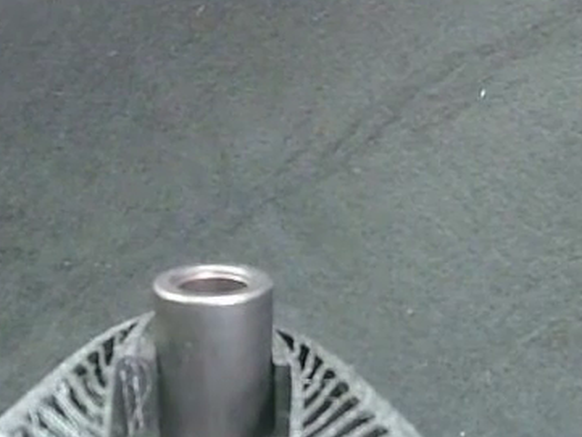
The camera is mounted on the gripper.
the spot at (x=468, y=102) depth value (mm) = 214
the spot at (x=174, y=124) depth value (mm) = 228
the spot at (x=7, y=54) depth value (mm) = 261
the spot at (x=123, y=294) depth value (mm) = 197
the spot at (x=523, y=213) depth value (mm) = 192
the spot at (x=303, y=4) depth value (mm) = 249
